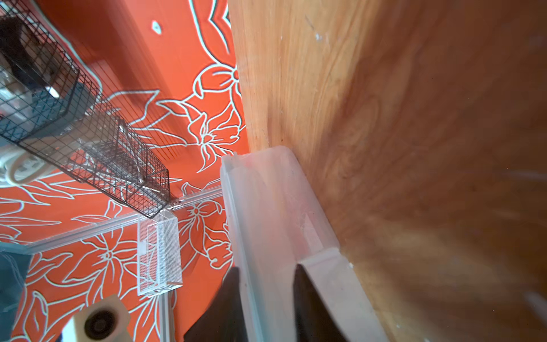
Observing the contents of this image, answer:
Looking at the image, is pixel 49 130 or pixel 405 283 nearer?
pixel 405 283

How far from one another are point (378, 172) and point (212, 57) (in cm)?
44.6

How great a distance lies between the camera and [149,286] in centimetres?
58.5

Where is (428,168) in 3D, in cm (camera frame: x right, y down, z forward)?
(4.6, 0.0, 5.4)

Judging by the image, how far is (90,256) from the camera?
2.493ft

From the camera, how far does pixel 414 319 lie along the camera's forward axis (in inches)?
2.98

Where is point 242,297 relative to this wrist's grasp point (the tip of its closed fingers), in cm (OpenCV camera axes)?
(-1.4, 1.4, 0.6)

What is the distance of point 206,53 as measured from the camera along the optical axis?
412 mm

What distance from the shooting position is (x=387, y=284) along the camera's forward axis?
8.7 cm

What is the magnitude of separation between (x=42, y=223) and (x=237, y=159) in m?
0.955

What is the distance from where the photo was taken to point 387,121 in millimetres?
64

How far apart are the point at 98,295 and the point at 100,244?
0.176 meters

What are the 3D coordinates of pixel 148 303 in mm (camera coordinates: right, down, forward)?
(-425, 459, 686)

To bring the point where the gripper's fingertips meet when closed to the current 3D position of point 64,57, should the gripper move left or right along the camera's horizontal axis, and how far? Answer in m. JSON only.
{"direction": "left", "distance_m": 0.319}

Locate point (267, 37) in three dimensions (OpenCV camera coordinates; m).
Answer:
(0.000, -0.103, 0.164)

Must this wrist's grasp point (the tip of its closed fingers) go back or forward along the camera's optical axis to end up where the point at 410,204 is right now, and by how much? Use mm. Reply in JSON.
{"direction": "back", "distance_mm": 32}

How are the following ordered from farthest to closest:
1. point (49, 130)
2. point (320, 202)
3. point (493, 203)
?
point (49, 130) → point (320, 202) → point (493, 203)

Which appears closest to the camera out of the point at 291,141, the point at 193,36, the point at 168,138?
the point at 291,141

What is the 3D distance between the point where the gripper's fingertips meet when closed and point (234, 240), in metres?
0.037

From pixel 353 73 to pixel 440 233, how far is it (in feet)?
0.188

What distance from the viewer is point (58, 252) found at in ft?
2.514

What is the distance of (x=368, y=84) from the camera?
68mm

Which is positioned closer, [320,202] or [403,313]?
[403,313]

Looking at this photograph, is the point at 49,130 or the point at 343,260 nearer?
the point at 343,260

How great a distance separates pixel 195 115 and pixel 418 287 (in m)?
0.554

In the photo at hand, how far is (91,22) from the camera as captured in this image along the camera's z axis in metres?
0.319

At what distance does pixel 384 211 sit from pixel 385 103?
40 millimetres
